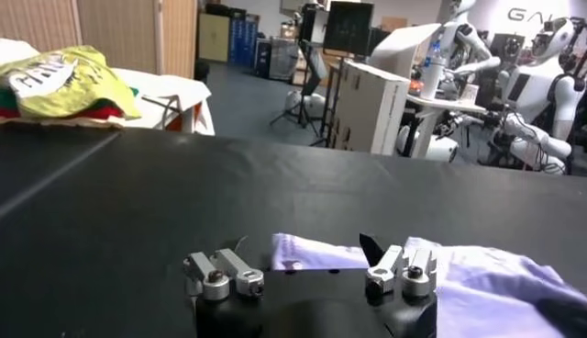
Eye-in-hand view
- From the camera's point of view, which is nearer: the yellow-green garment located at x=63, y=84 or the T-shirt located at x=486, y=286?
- The T-shirt.
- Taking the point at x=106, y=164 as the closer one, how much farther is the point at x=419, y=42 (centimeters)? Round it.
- Approximately 177 centimetres.
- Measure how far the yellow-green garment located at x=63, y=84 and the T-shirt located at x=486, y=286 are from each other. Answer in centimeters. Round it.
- Approximately 74 centimetres.
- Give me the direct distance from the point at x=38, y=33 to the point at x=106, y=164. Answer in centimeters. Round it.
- Approximately 196 centimetres.
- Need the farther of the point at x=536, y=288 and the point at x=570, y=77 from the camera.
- The point at x=570, y=77.
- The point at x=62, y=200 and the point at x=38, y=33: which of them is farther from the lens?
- The point at x=38, y=33.
